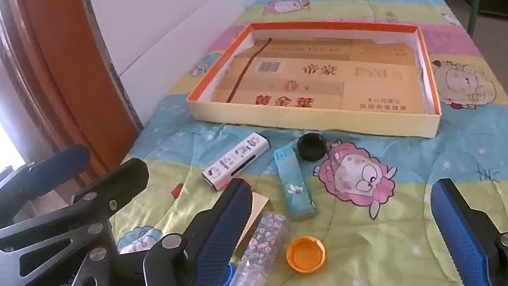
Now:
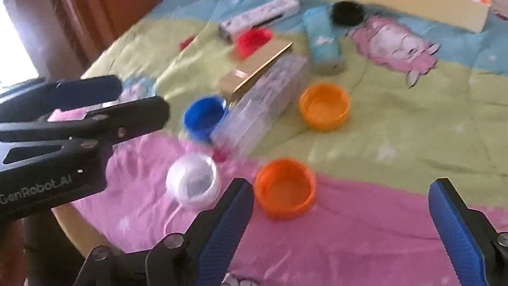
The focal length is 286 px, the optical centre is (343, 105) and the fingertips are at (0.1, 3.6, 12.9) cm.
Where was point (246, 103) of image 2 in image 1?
[245, 264]
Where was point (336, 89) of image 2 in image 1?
[312, 240]
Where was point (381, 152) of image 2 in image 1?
[355, 284]
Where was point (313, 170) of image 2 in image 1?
out of view
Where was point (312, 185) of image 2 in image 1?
out of view
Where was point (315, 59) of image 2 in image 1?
[291, 209]
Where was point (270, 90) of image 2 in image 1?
[261, 252]
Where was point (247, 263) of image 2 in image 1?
out of view
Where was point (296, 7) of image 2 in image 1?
[266, 144]
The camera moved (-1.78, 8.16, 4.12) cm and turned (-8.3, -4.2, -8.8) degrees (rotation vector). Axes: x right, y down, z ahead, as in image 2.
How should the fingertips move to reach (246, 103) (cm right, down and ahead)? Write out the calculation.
Same point in image 1: (245, 264)
Lens distortion: too large to triangulate
Estimated depth ~ 16.1 cm
Right of the camera ~ -5.7 cm
Down from the camera ~ -0.1 cm
Offset = (right, down, depth) - fingertips = (-5.7, -0.1, 16.1) - (0.1, 3.6, 12.9) = (-5.8, -3.7, 3.2) cm
Between the fingers? no
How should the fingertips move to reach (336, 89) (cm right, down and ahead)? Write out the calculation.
Same point in image 1: (312, 240)
Lens distortion: too large to triangulate
Estimated depth ~ 17.9 cm
Right of the camera = (x - centre x) * depth / focal length = (336 - 343) * 17.9 / 286 = -0.4 cm
Down from the camera = (y - centre y) * depth / focal length = (89 - 105) * 17.9 / 286 = -1.0 cm
Offset = (right, down, depth) - fingertips = (-0.4, -1.0, 17.9) - (0.1, 3.6, 12.9) = (-0.5, -4.6, 5.0) cm
Between the fingers? no
